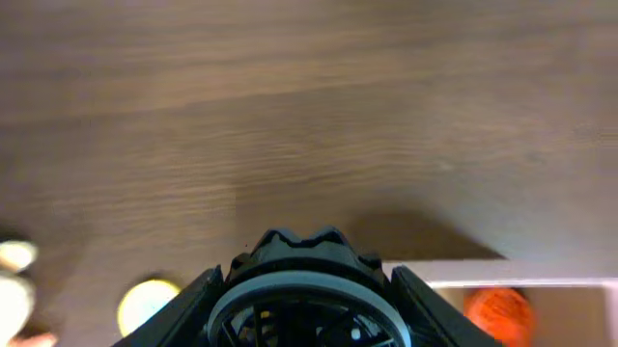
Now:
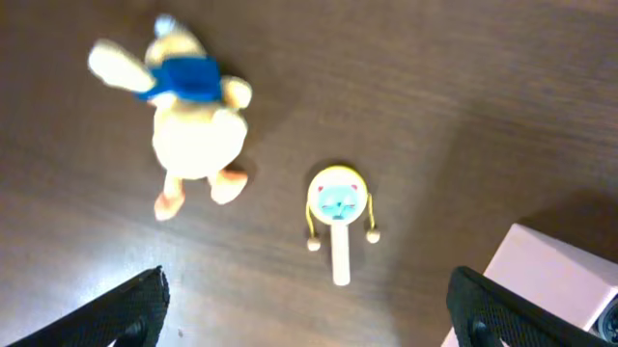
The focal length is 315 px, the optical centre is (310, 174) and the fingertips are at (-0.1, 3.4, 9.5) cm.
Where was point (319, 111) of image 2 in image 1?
[109, 238]
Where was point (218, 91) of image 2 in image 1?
out of view
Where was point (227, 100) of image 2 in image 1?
[1, 266]
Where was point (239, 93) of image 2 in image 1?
[16, 255]
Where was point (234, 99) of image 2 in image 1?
[9, 264]
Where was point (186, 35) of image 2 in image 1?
out of view
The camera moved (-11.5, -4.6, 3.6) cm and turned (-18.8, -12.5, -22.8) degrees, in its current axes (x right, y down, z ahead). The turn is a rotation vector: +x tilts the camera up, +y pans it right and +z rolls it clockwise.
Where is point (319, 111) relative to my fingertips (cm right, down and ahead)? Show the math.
Match in image 1: (109, 238)
Lens distortion: small
Corrected for the turn = (109, 238) rotated by (18.8, 12.5, 22.8) degrees = (202, 71)
Disparity in x = 202 - 319 = -117 px
Pixels from centre = 202 - 310 = -108 px
Depth = (focal length · move right - pixels from centre · move ahead) / disparity = (315 · (-11.5) - (-108) · 3.6) / (-117) = (-3622.5 - (-388.8)) / (-117) = -3233.7 / (-117) = 27.6 cm
Right of the camera = (x - centre x) · depth / focal length = (319 - 310) · 27.6 / 315 = 0.8 cm
Down from the camera = (y - centre y) · depth / focal length = (111 - 174) · 27.6 / 315 = -5.5 cm
From the fingertips = (right, down, depth) - fingertips = (0.8, -5.5, 27.6) - (-0.1, 3.4, 9.5) = (0.9, -8.9, 18.1) cm
Would the fingertips close on that exact spot? no
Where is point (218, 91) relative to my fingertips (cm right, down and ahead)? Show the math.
Match in image 1: out of view, so can't triangulate
Depth by eye ≈ 24.7 cm
Right of the camera = (x - centre x) · depth / focal length = (218 - 310) · 24.7 / 315 = -7.2 cm
Down from the camera = (y - centre y) · depth / focal length = (91 - 174) · 24.7 / 315 = -6.5 cm
From the fingertips = (right, down, depth) - fingertips = (-7.2, -6.5, 24.7) - (-0.1, 3.4, 9.5) = (-7.1, -9.9, 15.2) cm
Would the fingertips close on that exact spot? no
